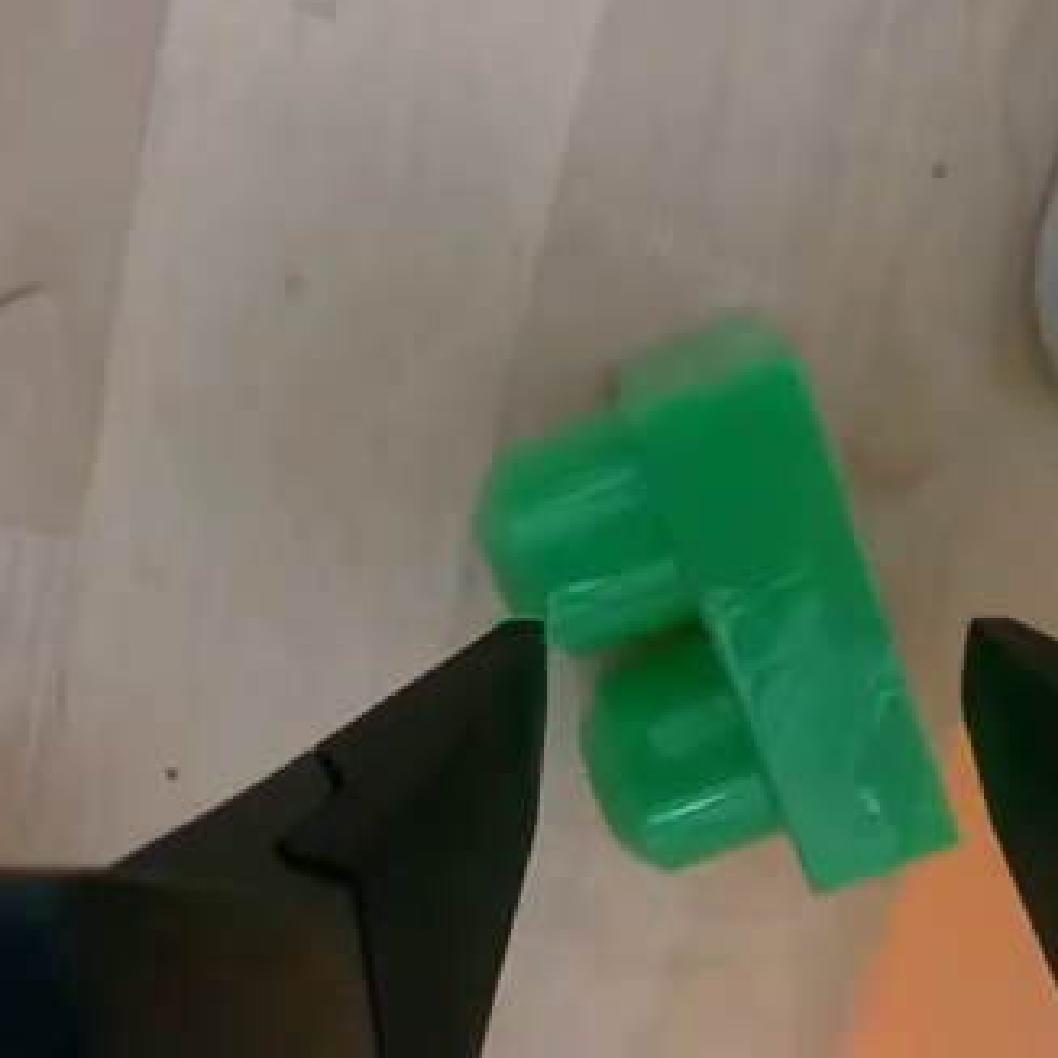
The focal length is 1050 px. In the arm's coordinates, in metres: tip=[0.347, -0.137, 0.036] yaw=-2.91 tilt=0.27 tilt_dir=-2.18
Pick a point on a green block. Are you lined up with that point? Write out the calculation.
Green block: pixel (729, 622)
Going straight down, the gripper lands at: (739, 644)
Offset right in the image ≈ -0.001 m
Offset up in the image ≈ 0.002 m
Image right, in the arm's axes = (cos(yaw), sin(yaw)) = (cos(-2.91), sin(-2.91)) = (-0.973, -0.230)
Image up, in the arm's axes = (-sin(yaw), cos(yaw)) = (0.230, -0.973)
Move = offset right * image right + offset up * image up = -0.001 * (-0.973, -0.230) + 0.002 * (0.230, -0.973) = (0.001, -0.002) m
Target = tip + move = (0.347, -0.137) + (0.001, -0.002) = (0.348, -0.139) m
Length of the move = sqrt(0.001^2 + (-0.002)^2) = 0.002 m
Lined up (within 0.02 m)? 0.002 < 0.02, so yes
